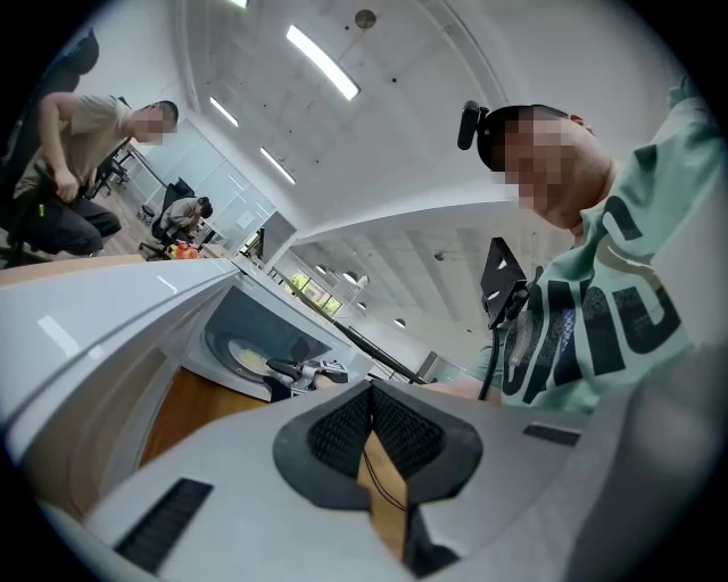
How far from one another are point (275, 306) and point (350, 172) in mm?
4101

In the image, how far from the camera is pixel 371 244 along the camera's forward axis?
5451 millimetres

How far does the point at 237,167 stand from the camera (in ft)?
11.321

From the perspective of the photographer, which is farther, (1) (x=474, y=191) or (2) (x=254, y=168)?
(2) (x=254, y=168)

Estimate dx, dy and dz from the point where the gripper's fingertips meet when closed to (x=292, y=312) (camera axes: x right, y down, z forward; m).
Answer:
(-0.162, -0.021, 0.229)

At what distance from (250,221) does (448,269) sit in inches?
221.11

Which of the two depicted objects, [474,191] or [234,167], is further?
[234,167]

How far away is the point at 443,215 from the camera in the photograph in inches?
47.93

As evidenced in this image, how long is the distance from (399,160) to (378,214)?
1.460 m

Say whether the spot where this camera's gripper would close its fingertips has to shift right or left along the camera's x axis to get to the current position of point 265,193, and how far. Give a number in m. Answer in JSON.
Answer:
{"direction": "left", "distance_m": 2.958}

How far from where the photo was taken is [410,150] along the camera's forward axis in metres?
2.163

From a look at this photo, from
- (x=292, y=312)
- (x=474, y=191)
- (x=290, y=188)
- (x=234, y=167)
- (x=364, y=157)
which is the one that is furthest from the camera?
(x=290, y=188)

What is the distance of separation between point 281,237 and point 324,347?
18.620 ft

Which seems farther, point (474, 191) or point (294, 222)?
point (294, 222)

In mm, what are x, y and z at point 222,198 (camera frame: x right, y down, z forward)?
(-3950, -2680, 3488)

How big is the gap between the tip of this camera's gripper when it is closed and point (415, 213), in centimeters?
155.8

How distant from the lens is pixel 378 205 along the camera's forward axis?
2251 mm

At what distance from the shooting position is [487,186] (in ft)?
3.281

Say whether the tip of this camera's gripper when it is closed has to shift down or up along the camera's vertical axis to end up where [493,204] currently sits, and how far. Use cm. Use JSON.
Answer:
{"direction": "up", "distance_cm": 63.5}

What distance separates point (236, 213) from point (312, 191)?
2326mm

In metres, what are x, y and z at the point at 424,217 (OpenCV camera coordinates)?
(0.495, -0.679, 1.365)

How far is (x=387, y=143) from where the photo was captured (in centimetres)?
226.6

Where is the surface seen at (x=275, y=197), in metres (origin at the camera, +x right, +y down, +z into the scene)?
(-2.702, -2.939, 4.327)

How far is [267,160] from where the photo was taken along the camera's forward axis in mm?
3958

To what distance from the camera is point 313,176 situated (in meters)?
4.222

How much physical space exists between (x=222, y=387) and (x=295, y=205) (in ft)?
18.595

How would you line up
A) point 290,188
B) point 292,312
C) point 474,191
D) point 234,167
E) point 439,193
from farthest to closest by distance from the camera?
point 290,188, point 234,167, point 439,193, point 474,191, point 292,312
